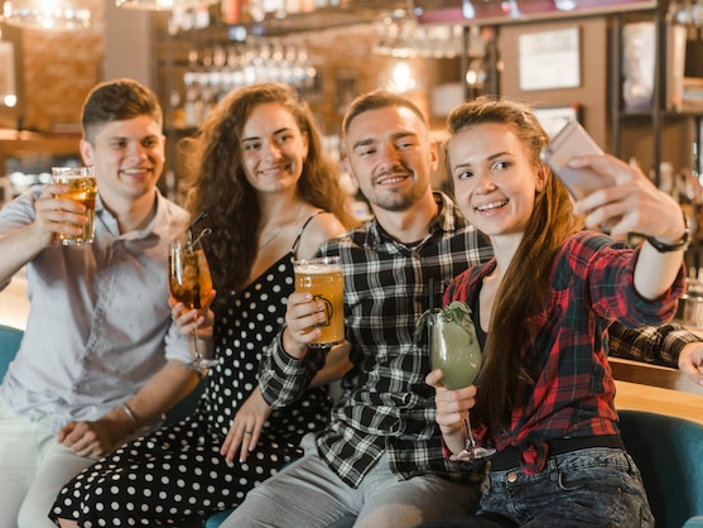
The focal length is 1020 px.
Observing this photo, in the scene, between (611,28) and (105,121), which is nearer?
(105,121)

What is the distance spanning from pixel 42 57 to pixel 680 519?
945cm

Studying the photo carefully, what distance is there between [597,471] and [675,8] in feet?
12.9

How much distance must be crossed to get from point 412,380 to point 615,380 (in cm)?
46

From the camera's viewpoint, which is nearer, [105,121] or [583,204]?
[583,204]

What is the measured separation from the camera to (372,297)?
2.44 meters

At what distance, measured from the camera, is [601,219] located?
5.11 feet

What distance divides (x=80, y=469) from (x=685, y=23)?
387cm

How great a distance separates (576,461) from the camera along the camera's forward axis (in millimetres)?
1888

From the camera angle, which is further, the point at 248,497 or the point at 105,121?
the point at 105,121

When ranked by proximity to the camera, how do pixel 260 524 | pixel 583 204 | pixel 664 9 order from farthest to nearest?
pixel 664 9
pixel 260 524
pixel 583 204

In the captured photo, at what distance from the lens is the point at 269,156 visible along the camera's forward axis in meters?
2.74

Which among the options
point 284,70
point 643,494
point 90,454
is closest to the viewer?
point 643,494

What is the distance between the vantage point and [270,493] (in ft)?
7.85

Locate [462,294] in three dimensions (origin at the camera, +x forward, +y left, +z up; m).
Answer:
(2.17, -0.24, -0.07)

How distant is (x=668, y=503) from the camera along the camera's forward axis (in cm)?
197

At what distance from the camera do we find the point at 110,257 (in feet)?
9.65

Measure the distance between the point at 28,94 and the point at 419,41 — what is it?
4830 millimetres

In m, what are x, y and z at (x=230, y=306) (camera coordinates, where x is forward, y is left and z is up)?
(2.74, 0.33, -0.11)

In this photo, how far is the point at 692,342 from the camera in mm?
2050

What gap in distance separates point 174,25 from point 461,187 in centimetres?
575

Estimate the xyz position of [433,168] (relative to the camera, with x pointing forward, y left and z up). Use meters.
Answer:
(2.57, -0.21, 0.24)

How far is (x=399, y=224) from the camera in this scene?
2.45 meters
